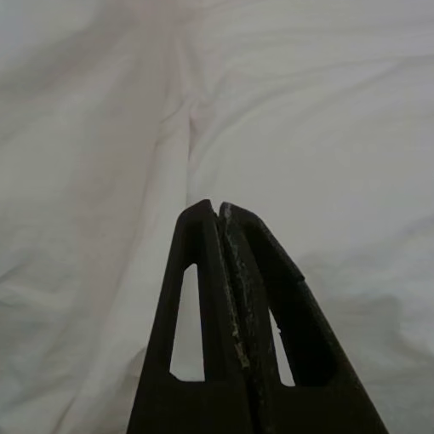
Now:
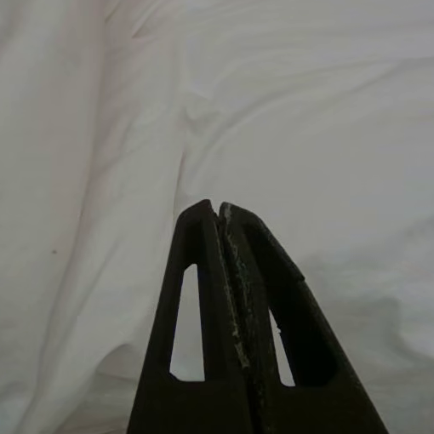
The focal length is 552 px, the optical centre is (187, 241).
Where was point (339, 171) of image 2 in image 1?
[340, 170]
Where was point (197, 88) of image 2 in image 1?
[197, 88]
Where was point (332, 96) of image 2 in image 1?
[332, 95]
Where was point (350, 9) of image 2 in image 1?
[350, 9]
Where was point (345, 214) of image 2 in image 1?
[346, 213]
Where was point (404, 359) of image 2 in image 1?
[404, 358]
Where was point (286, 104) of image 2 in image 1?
[286, 103]
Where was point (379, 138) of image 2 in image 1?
[379, 137]
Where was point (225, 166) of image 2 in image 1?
[225, 165]
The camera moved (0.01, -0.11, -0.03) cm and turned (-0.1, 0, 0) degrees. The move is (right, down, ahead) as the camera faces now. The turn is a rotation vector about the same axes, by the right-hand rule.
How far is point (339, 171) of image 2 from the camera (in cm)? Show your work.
Match in image 1: (340, 170)
Lens distortion: small
Without the rotation = (340, 170) rotated by (0.1, 0, 0) degrees = (340, 169)
Disparity in y = 169 - 171 = -2 px, too small to triangulate
Depth by eye ≈ 32.8 cm
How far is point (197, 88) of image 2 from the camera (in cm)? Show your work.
Match in image 1: (197, 88)
Lens distortion: small
Without the rotation = (197, 88) rotated by (0.1, 0, 0) degrees = (197, 87)
Disparity in y = 87 - 88 = -1 px, too small to triangulate
Depth by eye ≈ 37.5 cm
